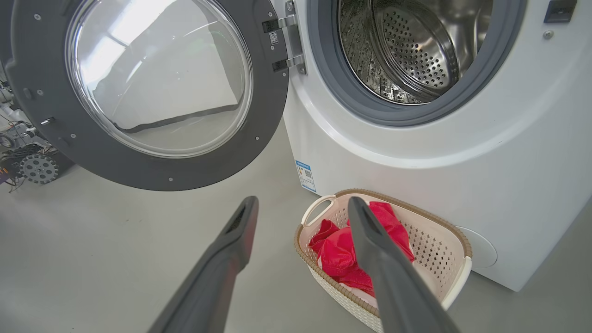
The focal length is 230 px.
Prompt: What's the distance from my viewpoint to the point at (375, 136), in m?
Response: 0.463 m.

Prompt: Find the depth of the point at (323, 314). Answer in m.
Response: 0.451 m.

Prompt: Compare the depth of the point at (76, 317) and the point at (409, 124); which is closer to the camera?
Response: The point at (409, 124).

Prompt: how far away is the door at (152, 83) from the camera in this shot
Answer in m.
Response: 0.399 m.

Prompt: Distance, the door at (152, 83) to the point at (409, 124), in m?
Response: 0.456 m.

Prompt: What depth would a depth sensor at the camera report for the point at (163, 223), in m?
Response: 0.789 m.

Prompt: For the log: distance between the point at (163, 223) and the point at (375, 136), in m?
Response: 0.746 m.

